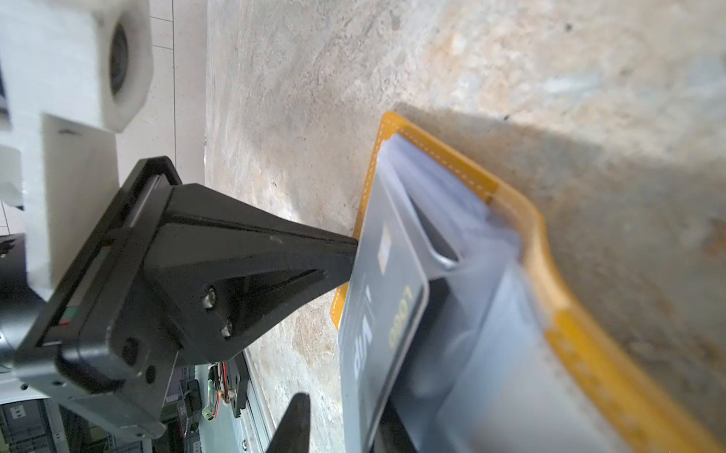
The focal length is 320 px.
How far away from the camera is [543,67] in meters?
0.083

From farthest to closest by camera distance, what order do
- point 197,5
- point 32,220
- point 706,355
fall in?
point 197,5
point 32,220
point 706,355

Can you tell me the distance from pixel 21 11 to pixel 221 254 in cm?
7.4

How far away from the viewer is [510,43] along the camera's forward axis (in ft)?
0.292

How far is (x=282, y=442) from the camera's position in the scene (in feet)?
0.228

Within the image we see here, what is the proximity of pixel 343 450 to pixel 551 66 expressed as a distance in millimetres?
184

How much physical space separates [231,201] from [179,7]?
1.757ft

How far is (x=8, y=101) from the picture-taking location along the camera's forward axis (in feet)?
0.215

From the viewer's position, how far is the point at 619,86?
0.233 feet

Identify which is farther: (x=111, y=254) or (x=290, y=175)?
(x=290, y=175)

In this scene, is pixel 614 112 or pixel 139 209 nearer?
pixel 614 112

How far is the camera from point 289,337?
23.5cm

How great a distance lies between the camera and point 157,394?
113 mm

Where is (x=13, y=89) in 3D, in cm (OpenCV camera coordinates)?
(-7.7, -2.9, 6.4)

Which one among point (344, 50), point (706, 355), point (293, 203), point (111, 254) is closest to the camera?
point (706, 355)

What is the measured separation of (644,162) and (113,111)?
11.7 centimetres

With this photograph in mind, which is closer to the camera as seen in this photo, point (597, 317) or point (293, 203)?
point (597, 317)

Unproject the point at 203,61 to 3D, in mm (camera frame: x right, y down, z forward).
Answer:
(-278, -267, 534)

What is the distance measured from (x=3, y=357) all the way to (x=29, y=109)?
0.100 meters

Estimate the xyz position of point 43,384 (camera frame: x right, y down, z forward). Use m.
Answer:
(-0.090, 0.041, 0.082)

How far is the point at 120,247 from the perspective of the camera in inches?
4.13

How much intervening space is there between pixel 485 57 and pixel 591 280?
0.201 feet

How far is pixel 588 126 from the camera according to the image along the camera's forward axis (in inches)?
2.97
